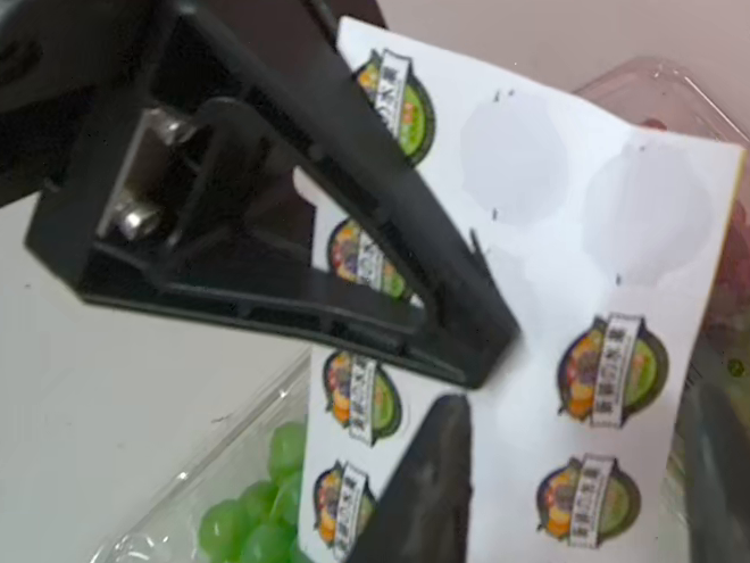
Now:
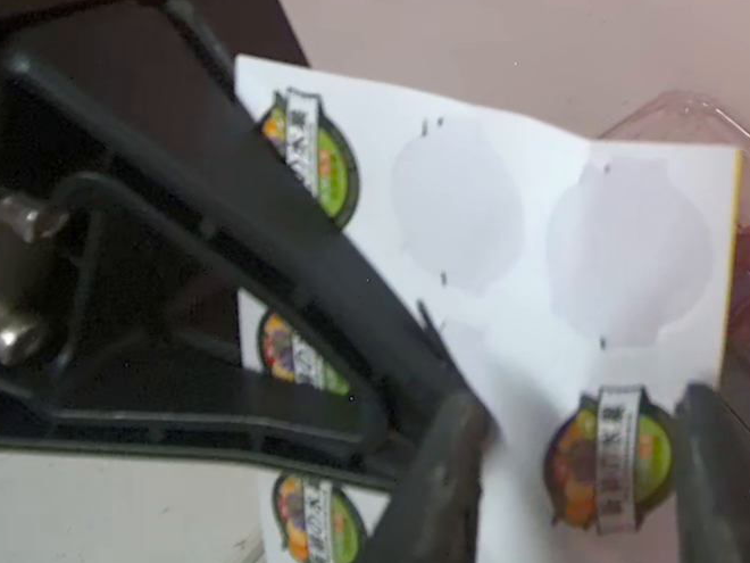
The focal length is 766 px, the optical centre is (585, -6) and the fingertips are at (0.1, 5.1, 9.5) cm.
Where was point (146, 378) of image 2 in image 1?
[229, 265]
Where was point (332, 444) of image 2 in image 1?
[387, 333]
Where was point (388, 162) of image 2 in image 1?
[460, 118]
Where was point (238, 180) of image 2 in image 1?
[340, 117]
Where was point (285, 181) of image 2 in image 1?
[373, 123]
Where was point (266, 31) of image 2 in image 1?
out of view
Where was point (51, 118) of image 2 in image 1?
[199, 52]
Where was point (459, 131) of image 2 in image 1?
[526, 103]
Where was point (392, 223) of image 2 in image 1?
[457, 166]
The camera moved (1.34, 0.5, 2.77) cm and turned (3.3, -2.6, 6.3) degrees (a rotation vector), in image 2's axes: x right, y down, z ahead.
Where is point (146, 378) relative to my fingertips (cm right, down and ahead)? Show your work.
Same point in image 1: (229, 265)
Lens distortion: small
Corrected for the turn = (229, 265) rotated by (-3.3, 2.6, -6.3) degrees = (297, 346)
Shift in x = 297 − 146 = 151 px
Pixels from centre = 297 − 585 = -288 px
Depth = (focal length × move right − pixels from centre × move ahead) ÷ shift = (766 × 1.34 − (-288) × 2.77) ÷ 151 = (1026.44 − (-797.76)) ÷ 151 = 1824.2 ÷ 151 = 12.1 cm
Right of the camera ≈ -6.9 cm
Down from the camera ≈ 5.7 cm
From the fingertips = (right, down, depth) − fingertips = (-6.9, 5.7, 12.1) − (0.1, 5.1, 9.5) = (-7.0, 0.6, 2.6) cm
If I closed now, would that point be between the fingertips? no
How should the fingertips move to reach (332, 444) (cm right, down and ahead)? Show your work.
Same point in image 1: (387, 333)
Lens distortion: small
Corrected for the turn = (387, 333) rotated by (-3.3, 2.6, -6.3) degrees = (460, 402)
Shift in x = 460 − 332 = 128 px
Pixels from centre = 460 − 585 = -125 px
Depth = (focal length × move right − pixels from centre × move ahead) ÷ shift = (766 × 1.34 − (-125) × 2.77) ÷ 128 = (1026.44 − (-346.25)) ÷ 128 = 1372.69 ÷ 128 = 10.7 cm
Right of the camera ≈ -3.6 cm
Down from the camera ≈ 5.8 cm
From the fingertips = (right, down, depth) − fingertips = (-3.6, 5.8, 10.7) − (0.1, 5.1, 9.5) = (-3.7, 0.7, 1.2) cm
If I closed now, would that point be between the fingertips? maybe
